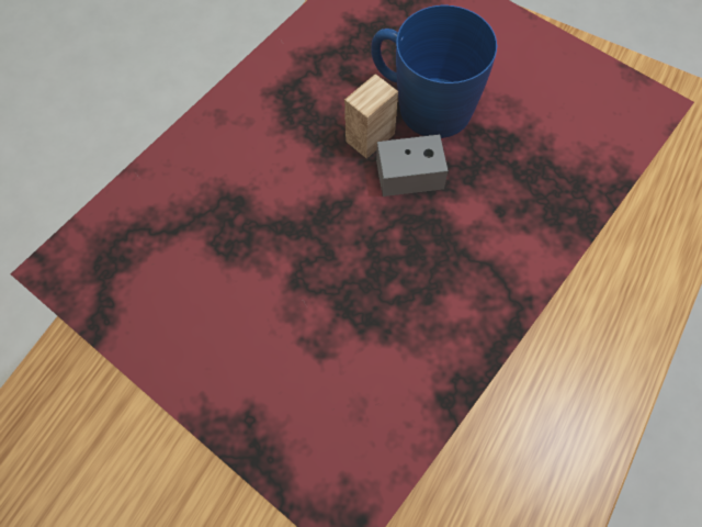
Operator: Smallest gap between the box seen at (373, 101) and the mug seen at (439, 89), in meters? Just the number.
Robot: 0.010
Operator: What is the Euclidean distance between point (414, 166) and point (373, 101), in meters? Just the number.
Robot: 0.072
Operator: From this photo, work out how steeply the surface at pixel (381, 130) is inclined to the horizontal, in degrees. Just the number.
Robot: 90
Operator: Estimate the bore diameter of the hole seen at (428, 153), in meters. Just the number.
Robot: 0.010
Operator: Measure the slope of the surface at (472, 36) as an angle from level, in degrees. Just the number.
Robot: 87
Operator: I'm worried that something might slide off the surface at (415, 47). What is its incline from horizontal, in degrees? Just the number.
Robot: 85
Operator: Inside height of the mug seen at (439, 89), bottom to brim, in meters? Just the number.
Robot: 0.095
